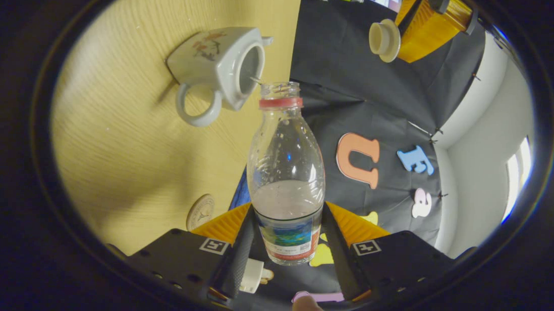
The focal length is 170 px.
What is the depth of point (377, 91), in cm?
82.5
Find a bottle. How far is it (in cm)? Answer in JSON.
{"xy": [285, 170], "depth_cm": 10.3}
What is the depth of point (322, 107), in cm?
80.9
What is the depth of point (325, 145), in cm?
76.0
